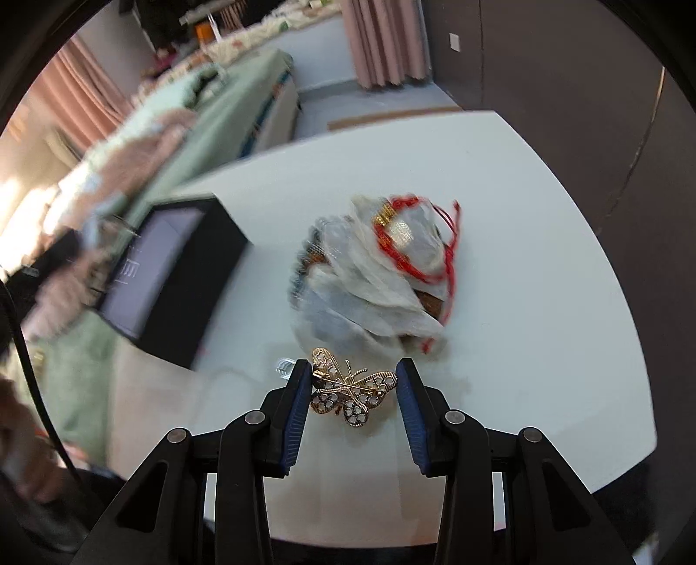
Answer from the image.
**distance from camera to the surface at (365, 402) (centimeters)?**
11.7

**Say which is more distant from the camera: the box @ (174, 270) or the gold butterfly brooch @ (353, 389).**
box

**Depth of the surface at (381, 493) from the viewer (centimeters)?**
10.9

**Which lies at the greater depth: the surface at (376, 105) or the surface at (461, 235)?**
surface at (376, 105)

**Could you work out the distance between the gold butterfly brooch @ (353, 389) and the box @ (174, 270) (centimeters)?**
12.7

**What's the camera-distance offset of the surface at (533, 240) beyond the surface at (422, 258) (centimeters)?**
2.4

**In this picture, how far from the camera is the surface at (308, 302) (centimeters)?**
12.8

